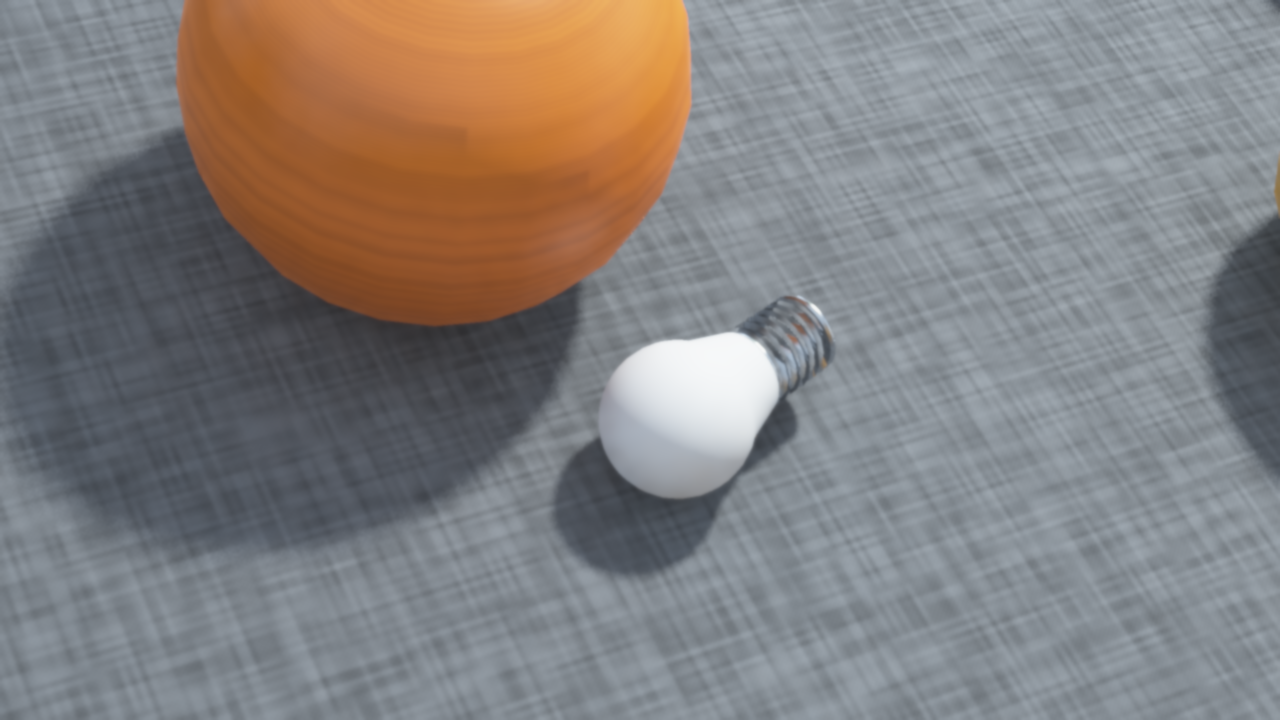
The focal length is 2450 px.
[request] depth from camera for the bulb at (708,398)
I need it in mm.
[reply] About 367 millimeters
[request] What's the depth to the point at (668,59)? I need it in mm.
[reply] About 364 millimeters
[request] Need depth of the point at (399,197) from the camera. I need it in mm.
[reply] About 347 millimeters
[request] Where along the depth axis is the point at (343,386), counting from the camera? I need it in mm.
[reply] About 385 millimeters
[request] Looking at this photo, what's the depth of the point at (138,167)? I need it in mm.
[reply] About 406 millimeters
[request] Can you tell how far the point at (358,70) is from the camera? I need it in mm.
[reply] About 342 millimeters
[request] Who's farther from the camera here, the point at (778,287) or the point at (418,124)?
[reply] The point at (778,287)
